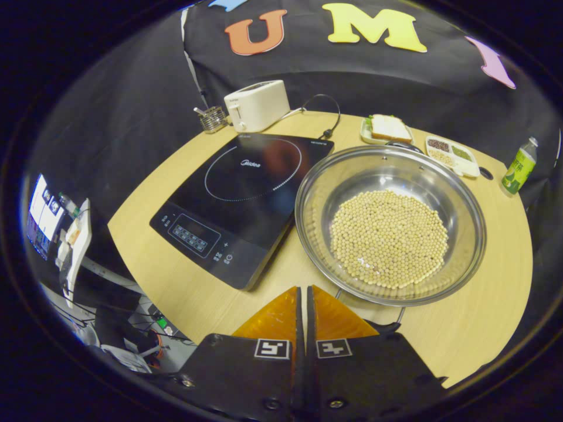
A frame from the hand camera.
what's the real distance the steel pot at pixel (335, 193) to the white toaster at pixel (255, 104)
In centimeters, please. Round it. 39 cm
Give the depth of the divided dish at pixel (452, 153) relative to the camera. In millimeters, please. 331 mm
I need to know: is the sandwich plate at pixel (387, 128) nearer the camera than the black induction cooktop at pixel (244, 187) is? no
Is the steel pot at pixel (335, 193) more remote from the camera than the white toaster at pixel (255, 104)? no
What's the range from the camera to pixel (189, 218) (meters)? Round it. 0.28 m
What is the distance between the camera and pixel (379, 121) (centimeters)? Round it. 43 cm
